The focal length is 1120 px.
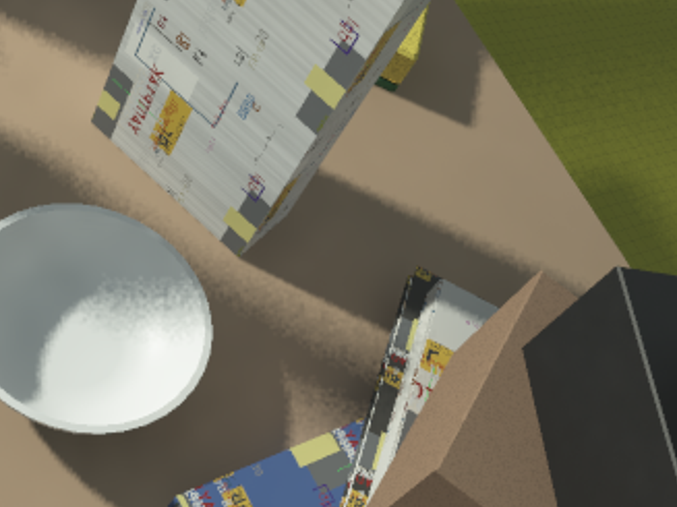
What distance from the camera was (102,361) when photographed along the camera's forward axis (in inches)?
16.89

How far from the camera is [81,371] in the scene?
0.423 m

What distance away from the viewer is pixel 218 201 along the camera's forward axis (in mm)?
475

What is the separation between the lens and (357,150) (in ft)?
1.820

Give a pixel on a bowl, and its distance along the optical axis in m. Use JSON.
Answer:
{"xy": [81, 319], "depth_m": 0.435}

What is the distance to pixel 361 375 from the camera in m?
0.482

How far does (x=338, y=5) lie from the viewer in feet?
1.258

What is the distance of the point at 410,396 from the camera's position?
44.3 centimetres

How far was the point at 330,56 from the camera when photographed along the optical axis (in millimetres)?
398
